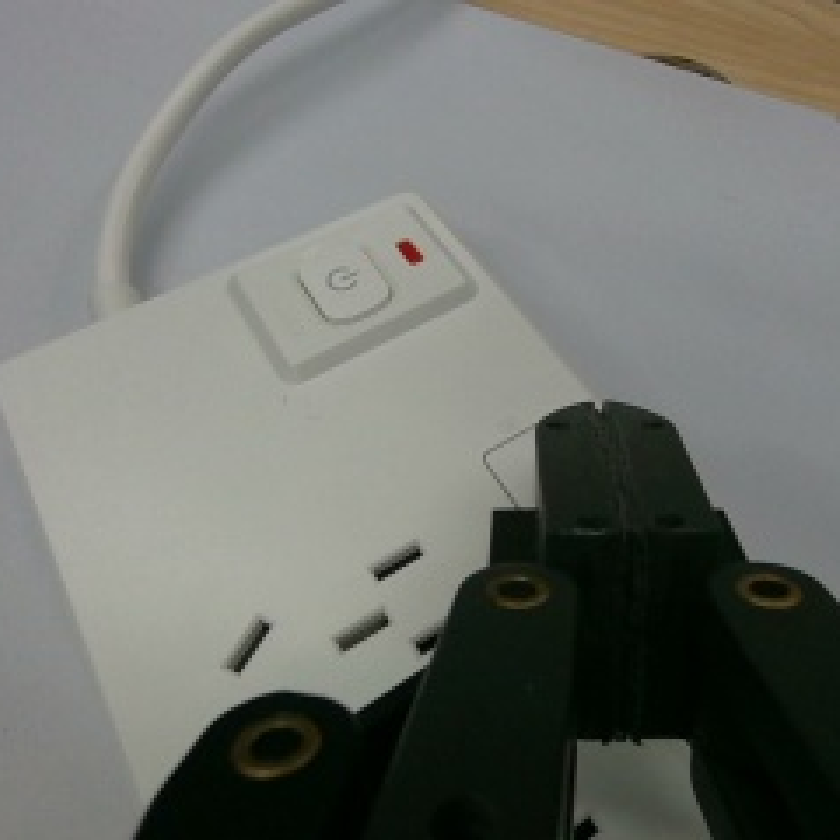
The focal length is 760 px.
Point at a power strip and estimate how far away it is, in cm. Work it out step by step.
Location: (274, 446)
Edge pixels: (66, 584), (565, 371)
Size in pixels = √((565 - 66)² + (584 - 371)²) = 543 px
Real size ≈ 8.2 cm
Distance = focal length × real size / size in pixels = 760 × 8.2 / 543 = 11.5 cm
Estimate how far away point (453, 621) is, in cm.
6.9
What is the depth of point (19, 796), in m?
0.12
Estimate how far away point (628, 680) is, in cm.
8.0
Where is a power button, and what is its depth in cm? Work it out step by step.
Location: (348, 288)
Edge pixels: (316, 300), (372, 263)
Size in pixels = √((372 - 316)² + (300 - 263)²) = 67 px
Real size ≈ 1.2 cm
Distance = focal length × real size / size in pixels = 760 × 1.2 / 67 = 13.6 cm
